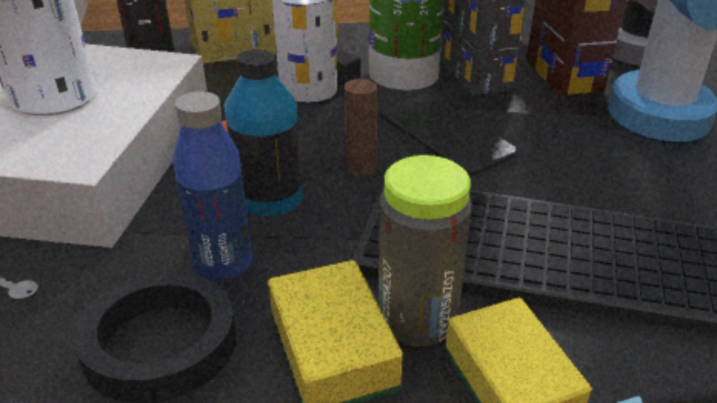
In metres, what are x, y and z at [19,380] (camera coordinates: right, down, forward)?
(-0.226, 0.122, 0.502)

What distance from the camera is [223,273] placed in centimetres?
57.9

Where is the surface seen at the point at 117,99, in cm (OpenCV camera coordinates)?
(-22.0, -9.4, 69.1)

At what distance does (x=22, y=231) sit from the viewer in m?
0.620

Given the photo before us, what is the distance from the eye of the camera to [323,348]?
46.8 centimetres

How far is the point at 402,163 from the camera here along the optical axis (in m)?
0.473

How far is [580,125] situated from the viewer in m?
0.789

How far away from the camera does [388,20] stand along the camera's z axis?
81.2cm

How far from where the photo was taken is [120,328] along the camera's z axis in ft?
1.772

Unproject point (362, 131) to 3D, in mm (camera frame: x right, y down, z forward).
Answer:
(6, -66, 674)

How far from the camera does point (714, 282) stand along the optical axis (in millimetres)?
547

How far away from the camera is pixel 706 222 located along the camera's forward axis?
64.1cm
